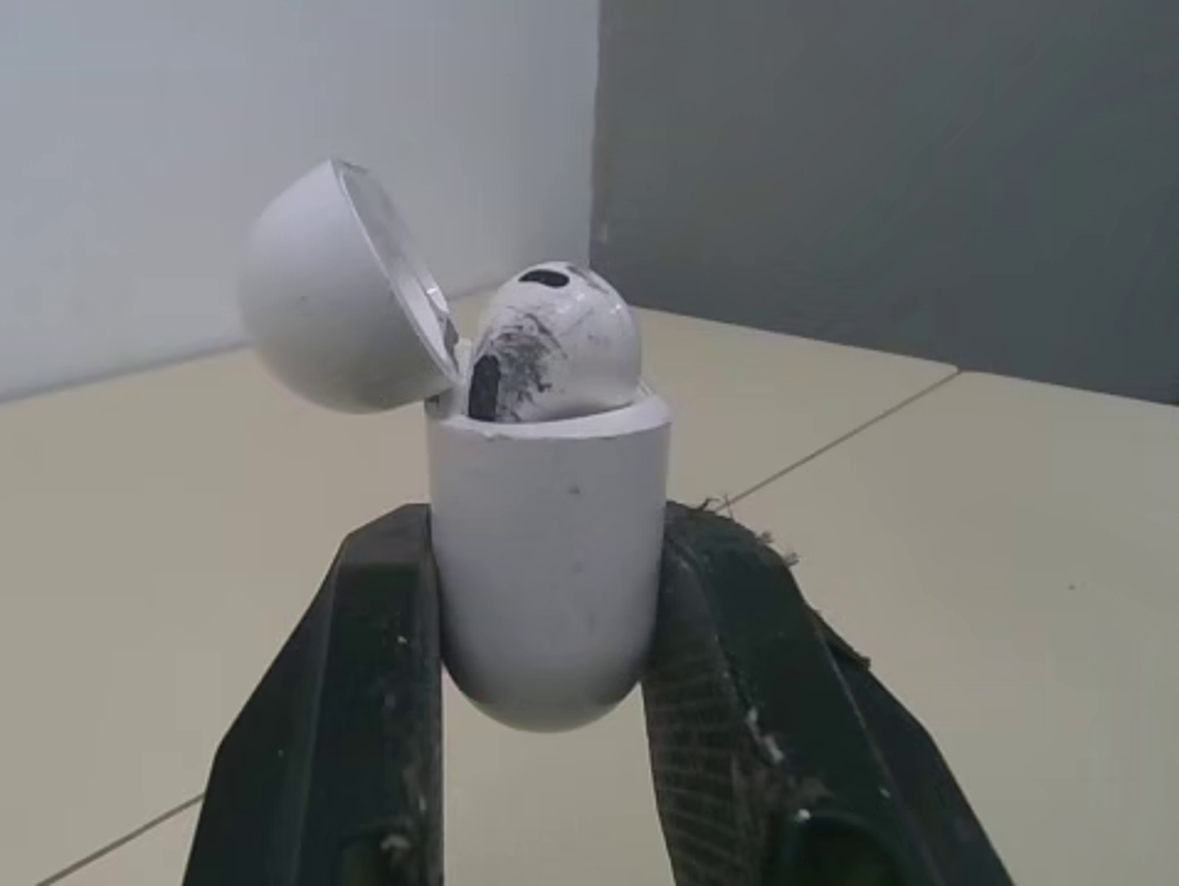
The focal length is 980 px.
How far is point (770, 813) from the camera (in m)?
0.061
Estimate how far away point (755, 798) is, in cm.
6.2
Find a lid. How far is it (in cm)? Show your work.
Pixel: (339, 319)
Opposite edges: (281, 196), (394, 407)
Size in pixels = √((394 - 281)² + (407 - 196)²) = 239 px
Physical size ≈ 1.9 cm
Depth = focal length × physical size / size in pixels = 980 × 1.9 / 239 = 7.8 cm
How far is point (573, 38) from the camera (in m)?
0.816
